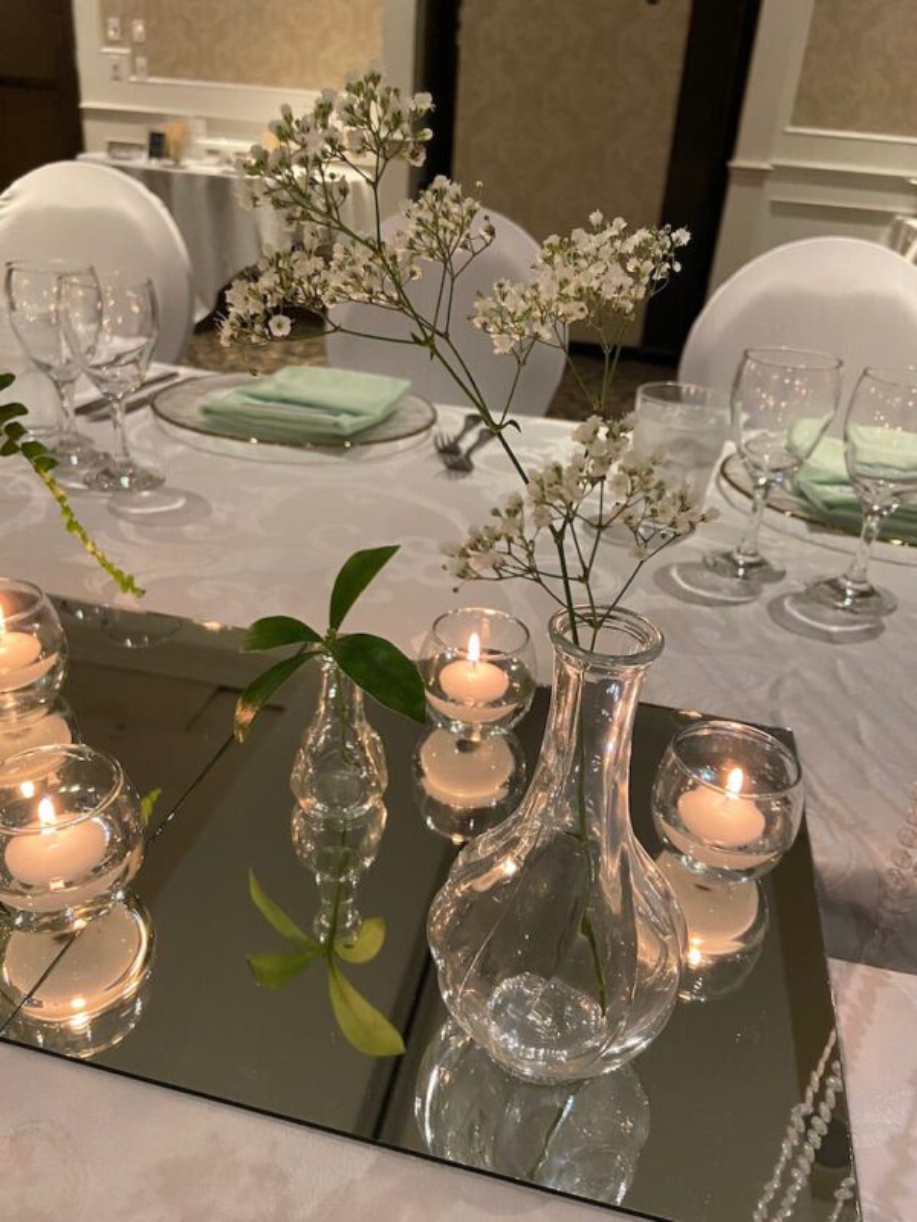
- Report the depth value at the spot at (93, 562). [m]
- 1.45 m
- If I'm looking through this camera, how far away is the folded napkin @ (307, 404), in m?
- 1.71 m
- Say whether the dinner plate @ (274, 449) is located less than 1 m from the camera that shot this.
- No
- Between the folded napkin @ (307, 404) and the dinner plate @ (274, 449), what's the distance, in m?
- 0.07 m
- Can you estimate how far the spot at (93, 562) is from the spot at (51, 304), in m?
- 0.31 m
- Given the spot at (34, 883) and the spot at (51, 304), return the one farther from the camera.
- The spot at (51, 304)
